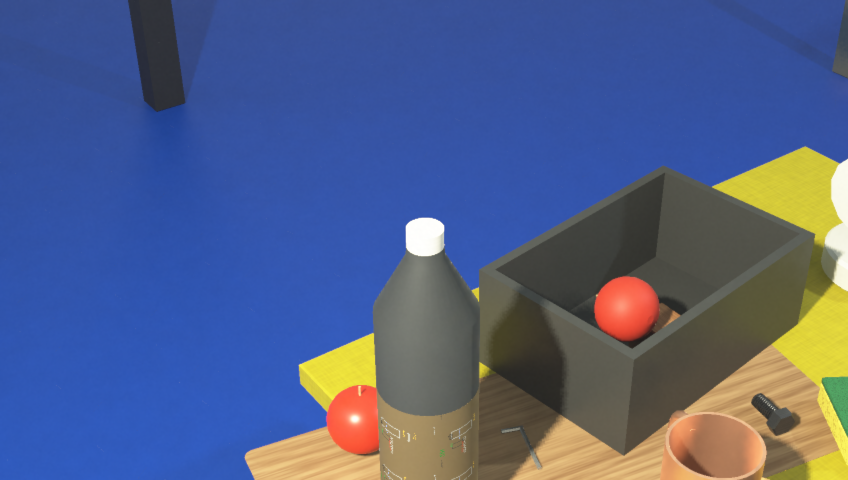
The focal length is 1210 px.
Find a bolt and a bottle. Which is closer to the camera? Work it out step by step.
Bolt: pixel (773, 415), depth ≈ 118.9 cm
Bottle: pixel (427, 364), depth ≈ 96.8 cm
Compare the depths: 96.8 < 118.9
Answer: bottle
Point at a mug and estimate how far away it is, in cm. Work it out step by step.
Position in the image: (711, 448)
Endpoints: (664, 445), (764, 445)
Apparent span = 764 - 664 = 100 px
True span ≈ 8.5 cm
Distance = focal length * true span / apparent span = 1210 * 8.5 / 100 = 102.8 cm
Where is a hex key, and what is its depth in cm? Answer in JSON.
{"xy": [526, 441], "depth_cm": 119.0}
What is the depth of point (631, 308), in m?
1.218
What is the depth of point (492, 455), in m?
1.180
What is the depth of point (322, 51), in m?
3.590
